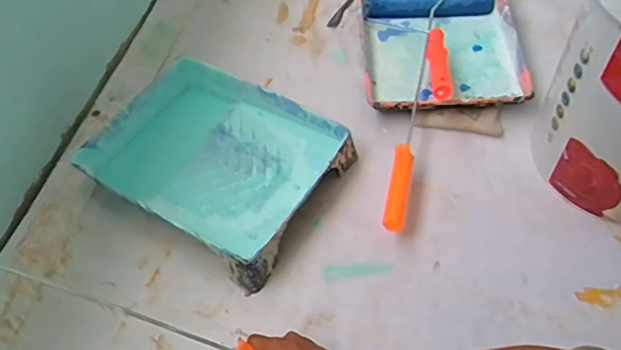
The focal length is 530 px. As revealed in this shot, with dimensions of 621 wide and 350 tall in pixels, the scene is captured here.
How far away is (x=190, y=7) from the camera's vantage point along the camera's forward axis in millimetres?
1032

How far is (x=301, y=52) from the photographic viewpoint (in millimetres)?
985

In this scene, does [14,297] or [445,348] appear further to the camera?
[14,297]

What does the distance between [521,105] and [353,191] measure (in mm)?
301

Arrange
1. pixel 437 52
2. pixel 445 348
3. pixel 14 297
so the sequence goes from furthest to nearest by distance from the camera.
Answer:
pixel 437 52
pixel 14 297
pixel 445 348

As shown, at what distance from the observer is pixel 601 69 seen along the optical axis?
61.7 cm

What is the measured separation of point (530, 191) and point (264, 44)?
0.536 metres

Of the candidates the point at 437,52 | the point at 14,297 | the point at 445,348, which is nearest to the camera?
the point at 445,348

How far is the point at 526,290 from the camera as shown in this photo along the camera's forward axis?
0.703 meters

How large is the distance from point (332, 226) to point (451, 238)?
0.169m

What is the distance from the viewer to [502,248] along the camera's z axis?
736 mm

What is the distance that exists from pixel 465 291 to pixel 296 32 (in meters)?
0.577

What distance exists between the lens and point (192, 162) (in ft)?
2.712

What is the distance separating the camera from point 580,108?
0.672m

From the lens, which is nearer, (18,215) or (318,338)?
(318,338)

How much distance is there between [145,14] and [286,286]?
0.636 meters

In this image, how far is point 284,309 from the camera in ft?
2.314

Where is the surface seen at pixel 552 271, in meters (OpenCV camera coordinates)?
(0.325, 0.129, 0.711)

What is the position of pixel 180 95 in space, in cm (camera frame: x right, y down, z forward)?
(-21.9, -13.4, 89.6)

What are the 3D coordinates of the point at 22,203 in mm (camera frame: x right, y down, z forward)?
(-430, 42, 793)

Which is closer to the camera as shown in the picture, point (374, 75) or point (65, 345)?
point (65, 345)

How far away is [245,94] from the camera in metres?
0.870

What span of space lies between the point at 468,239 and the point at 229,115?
0.423 metres
